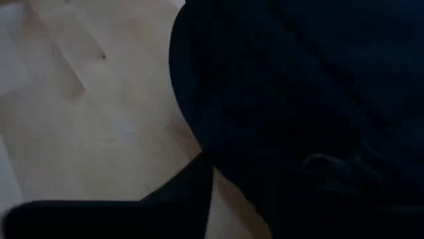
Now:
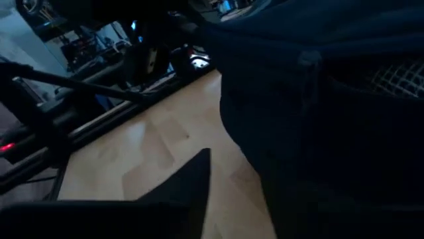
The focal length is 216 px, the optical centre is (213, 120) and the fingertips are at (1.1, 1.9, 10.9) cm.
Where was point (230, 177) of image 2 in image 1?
[166, 128]
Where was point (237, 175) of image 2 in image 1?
[176, 130]
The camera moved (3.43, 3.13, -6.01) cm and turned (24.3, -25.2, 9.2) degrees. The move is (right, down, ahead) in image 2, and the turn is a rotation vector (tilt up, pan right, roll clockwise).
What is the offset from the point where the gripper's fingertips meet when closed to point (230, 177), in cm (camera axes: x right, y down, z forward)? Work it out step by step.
Match in image 1: (166, 128)
Lens distortion: small
With the camera's turn undone = (166, 128) rotated by (-24.3, 25.2, -9.2) degrees = (274, 229)
Parallax in y = 229 - 177 = 52 px
Pixels from centre = 229 - 120 = 109 px
Depth = (focal length * move down - pixels from centre * move ahead) / parallax = (216 * 3.13 - 109 * (-6.01)) / 52 = (676.08 - (-655.09)) / 52 = 1331.17 / 52 = 25.6 cm
Right of the camera = (x - centre x) * depth / focal length = (230 - 213) * 25.6 / 216 = 2.0 cm
Down from the camera = (y - centre y) * depth / focal length = (177 - 120) * 25.6 / 216 = 6.8 cm
From the fingertips = (right, down, depth) - fingertips = (2.0, 6.8, 25.6) - (1.1, 1.9, 10.9) = (0.9, 4.9, 14.7) cm
Between the fingers? no
